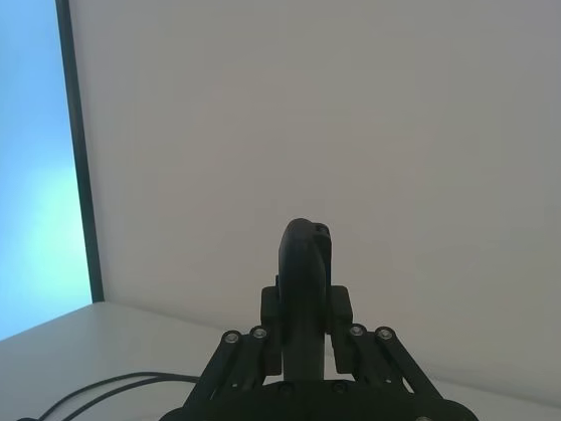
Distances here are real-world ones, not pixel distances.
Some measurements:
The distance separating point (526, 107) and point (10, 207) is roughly 104 centimeters.
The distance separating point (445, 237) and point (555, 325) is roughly 16 centimeters.
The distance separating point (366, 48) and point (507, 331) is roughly 40 centimeters.
